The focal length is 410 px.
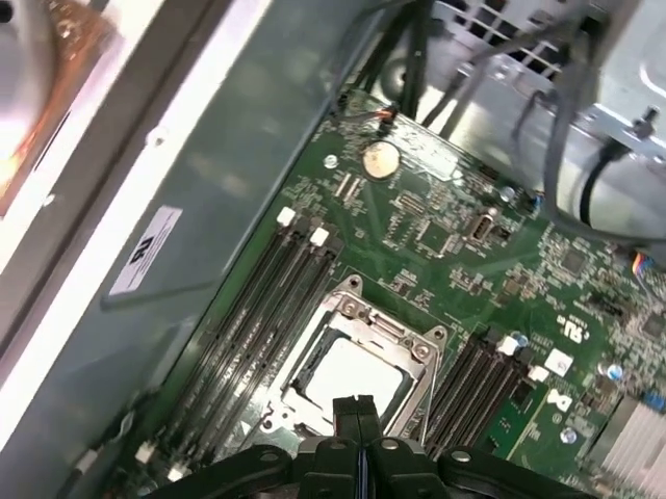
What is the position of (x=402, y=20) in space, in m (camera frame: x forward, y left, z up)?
(0.246, -0.043, 0.141)

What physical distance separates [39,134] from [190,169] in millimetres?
200

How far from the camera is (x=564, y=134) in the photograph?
16.8 centimetres

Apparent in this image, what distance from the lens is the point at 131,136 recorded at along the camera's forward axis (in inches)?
3.25

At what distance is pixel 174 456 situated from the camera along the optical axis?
0.221m

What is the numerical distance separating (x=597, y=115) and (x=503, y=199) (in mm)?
79

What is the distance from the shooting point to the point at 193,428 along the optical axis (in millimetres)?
231

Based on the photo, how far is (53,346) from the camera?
84 mm

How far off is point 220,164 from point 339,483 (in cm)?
10.3

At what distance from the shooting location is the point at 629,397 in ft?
0.743

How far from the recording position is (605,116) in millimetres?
153

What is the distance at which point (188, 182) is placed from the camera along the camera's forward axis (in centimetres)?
12.4

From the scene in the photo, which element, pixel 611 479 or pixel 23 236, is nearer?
pixel 23 236

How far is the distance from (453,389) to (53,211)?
209 millimetres

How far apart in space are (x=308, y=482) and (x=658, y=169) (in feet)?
0.891

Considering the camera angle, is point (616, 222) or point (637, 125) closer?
point (637, 125)

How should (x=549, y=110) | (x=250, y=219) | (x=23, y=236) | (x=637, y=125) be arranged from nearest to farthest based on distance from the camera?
(x=23, y=236) < (x=637, y=125) < (x=250, y=219) < (x=549, y=110)

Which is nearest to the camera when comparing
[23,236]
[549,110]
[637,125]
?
[23,236]

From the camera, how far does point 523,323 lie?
0.758 feet

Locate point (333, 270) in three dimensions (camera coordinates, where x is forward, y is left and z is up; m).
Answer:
(0.232, -0.001, -0.010)

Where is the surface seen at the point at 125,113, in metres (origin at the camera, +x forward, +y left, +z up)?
(0.082, 0.041, 0.028)

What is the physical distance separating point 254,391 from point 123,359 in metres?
0.090
